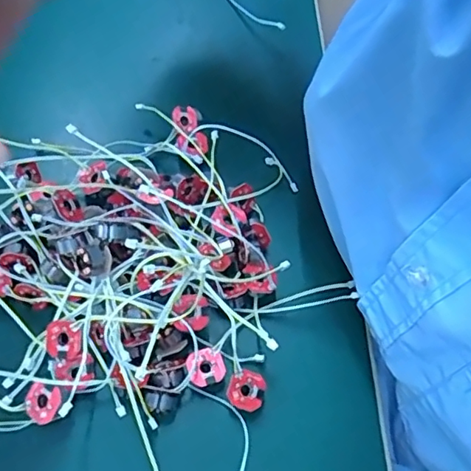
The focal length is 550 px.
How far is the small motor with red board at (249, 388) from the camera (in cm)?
28.7
